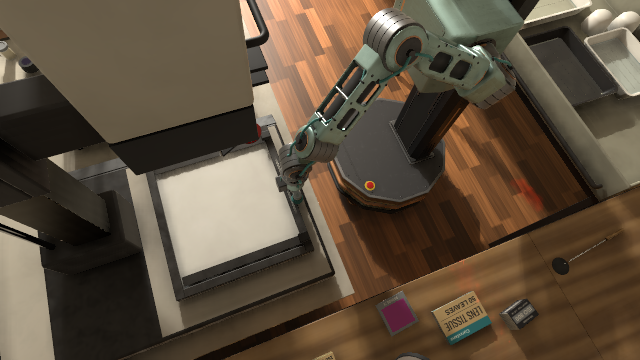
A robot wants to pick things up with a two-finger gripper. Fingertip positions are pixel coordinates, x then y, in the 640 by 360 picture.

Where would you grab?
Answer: [[506, 301], [526, 327]]

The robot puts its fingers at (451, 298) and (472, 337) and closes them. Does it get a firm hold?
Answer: Yes

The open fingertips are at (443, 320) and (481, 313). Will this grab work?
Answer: No

